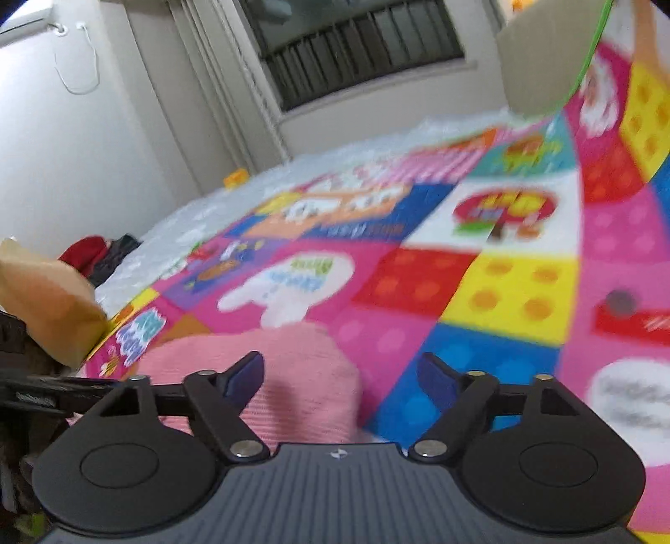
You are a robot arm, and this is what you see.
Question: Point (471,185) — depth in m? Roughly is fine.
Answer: About 0.4 metres

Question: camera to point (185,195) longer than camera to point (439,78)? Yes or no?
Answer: Yes

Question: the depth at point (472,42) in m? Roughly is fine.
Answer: About 1.3 metres

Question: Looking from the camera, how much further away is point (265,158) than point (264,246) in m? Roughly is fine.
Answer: About 1.7 metres

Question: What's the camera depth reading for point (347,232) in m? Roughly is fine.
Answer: About 0.4 metres

